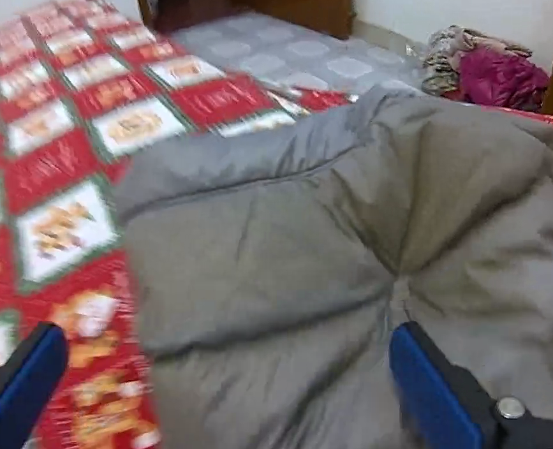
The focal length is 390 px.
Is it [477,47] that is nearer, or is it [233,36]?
[477,47]

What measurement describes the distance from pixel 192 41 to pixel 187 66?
1.897 m

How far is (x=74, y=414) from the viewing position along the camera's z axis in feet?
0.478

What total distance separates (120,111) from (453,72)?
155.4cm

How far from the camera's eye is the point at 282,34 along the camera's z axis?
2066 mm

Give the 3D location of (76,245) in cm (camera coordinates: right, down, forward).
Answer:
(-12.3, 1.4, 22.1)

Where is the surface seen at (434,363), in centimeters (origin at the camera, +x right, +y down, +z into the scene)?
(4.3, 3.6, 9.4)

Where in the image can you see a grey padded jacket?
(396,278)

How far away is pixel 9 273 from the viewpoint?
8.09 inches

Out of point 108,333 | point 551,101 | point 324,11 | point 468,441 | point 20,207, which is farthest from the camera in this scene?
point 324,11

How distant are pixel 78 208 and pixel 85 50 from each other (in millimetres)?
364

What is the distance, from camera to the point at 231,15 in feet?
7.838

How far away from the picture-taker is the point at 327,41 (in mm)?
1975

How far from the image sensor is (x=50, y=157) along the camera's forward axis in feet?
0.959

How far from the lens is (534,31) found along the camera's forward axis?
1199mm

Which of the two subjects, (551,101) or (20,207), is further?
(551,101)

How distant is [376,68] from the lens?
1729mm

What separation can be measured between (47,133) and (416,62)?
1895mm
